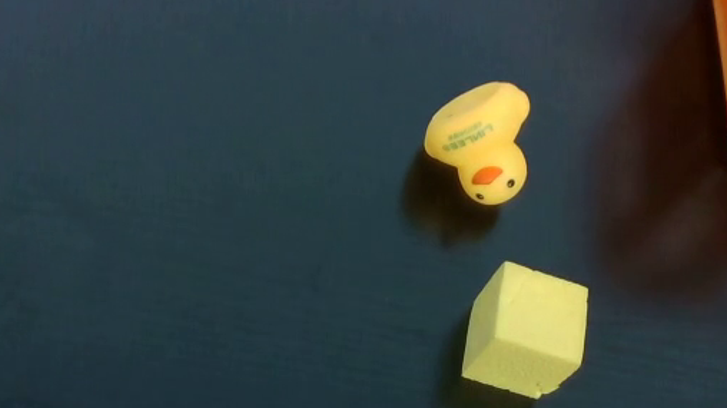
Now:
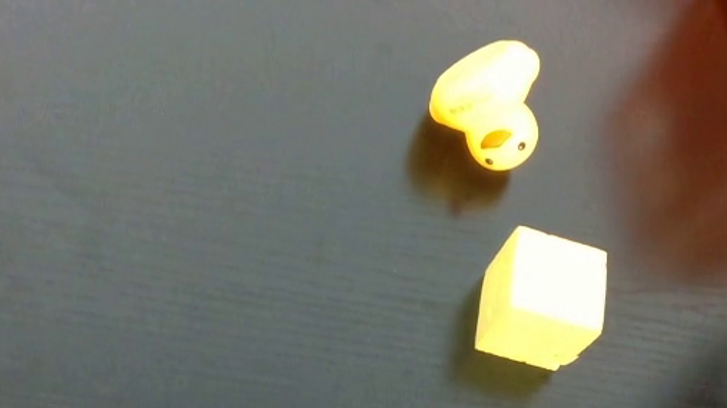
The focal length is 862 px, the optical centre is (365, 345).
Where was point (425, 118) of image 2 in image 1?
[420, 152]
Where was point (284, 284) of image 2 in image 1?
[280, 310]
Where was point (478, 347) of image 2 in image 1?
[465, 375]
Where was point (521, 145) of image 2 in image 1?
[510, 182]
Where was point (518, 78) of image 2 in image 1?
[509, 118]
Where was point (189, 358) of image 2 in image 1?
[189, 380]
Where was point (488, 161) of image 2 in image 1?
[479, 195]
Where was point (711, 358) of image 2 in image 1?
[687, 390]
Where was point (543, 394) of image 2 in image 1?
out of view
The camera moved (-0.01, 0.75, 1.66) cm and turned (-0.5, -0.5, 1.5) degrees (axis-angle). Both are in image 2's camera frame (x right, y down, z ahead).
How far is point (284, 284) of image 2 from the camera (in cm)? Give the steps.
Match in image 1: (280, 310)
Lens distortion: small
Corrected for the turn = (280, 310) rotated by (0.5, 0.5, -1.5) degrees = (287, 305)
Shift in y = 305 - 284 = 21 px
Pixels from centre = 305 - 345 = -40 px
Depth = (focal length * move down - pixels from centre * move ahead) / shift = (862 * 0.75 - (-40) * 1.66) / 21 = (646.5 - (-66.4)) / 21 = 712.9 / 21 = 33.9 cm
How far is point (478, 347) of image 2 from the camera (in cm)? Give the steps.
Match in image 1: (465, 375)
Lens distortion: small
Corrected for the turn = (465, 375) rotated by (0.5, 0.5, -1.5) degrees = (473, 365)
Shift in y = 365 - 347 = 18 px
Pixels from centre = 365 - 345 = 20 px
Depth = (focal length * move down - pixels from centre * move ahead) / shift = (862 * 0.75 - 20 * 1.66) / 18 = (646.5 - 33.2) / 18 = 613.3 / 18 = 34.1 cm
